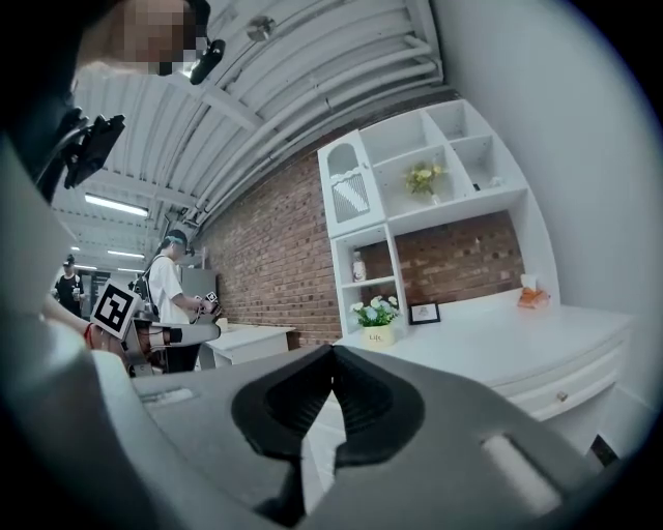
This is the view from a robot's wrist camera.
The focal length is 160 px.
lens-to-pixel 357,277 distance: 0.86 meters
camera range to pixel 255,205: 1.75 meters
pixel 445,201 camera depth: 0.70 meters
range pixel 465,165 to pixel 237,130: 2.28 meters
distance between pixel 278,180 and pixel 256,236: 0.68 meters
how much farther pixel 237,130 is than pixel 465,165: 0.70 meters
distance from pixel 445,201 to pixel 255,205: 1.92 meters
